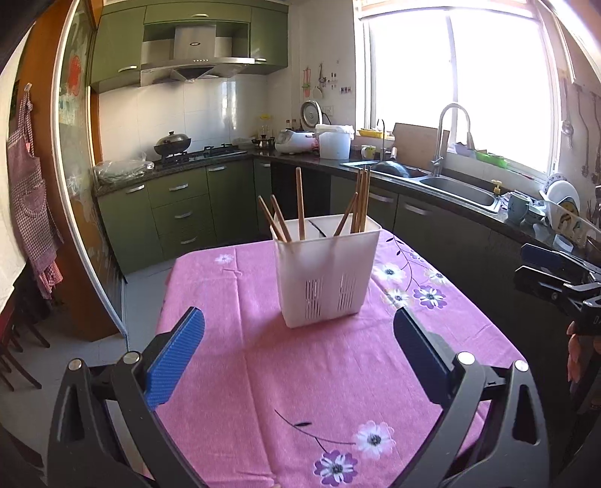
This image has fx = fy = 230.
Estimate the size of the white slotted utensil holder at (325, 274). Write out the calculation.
Actual size: about 16.1 cm
Opposite edges: (325, 215), (335, 317)
Size in the image = sqrt((335 - 325)^2 + (317 - 215)^2) = 102 px
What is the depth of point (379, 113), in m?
1.460
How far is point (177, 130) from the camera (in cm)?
172.5
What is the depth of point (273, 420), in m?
0.216
